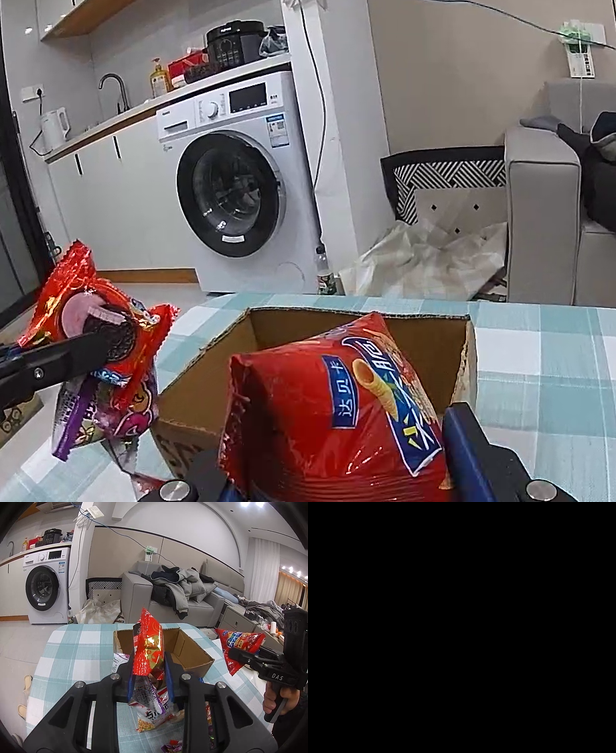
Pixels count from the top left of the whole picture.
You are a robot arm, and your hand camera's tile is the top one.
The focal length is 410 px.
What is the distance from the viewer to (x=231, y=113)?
1.396 m

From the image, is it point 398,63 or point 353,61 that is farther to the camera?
point 398,63

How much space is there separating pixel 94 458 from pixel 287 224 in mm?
1181

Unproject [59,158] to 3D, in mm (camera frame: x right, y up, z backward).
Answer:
(-1492, 599, -2108)

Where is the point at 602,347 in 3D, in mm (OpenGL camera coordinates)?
(308, -92, -342)

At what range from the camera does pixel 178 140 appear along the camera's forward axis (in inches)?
60.40

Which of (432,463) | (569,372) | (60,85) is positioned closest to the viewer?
(432,463)

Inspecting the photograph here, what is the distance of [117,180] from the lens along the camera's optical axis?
193.2 cm

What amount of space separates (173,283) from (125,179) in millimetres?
595

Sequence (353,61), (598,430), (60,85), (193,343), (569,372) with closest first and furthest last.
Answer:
(598,430)
(569,372)
(193,343)
(353,61)
(60,85)

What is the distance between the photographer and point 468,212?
5.642ft

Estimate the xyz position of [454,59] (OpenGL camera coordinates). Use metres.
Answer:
(0.574, 0.818, -1.507)

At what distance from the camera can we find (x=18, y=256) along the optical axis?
2.091 meters

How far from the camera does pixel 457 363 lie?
0.968 ft

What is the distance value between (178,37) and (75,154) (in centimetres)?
84.5

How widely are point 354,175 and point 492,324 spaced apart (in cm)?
106.5

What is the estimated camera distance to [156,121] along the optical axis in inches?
65.40

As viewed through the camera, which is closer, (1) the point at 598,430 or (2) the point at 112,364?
(2) the point at 112,364

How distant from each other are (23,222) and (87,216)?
469 millimetres

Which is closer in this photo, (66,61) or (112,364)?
(112,364)

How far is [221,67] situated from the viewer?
1667mm

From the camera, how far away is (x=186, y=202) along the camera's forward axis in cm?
160.1

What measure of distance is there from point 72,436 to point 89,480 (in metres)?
0.219
